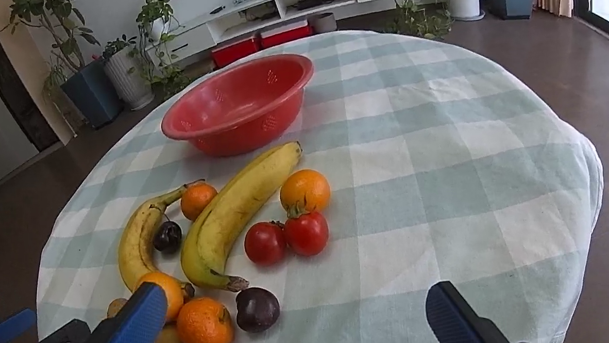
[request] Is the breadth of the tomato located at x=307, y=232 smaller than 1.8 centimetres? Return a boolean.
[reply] False
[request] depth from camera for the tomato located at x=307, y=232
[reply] 20.9 centimetres.
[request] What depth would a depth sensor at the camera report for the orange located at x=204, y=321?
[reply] 17.4 centimetres.
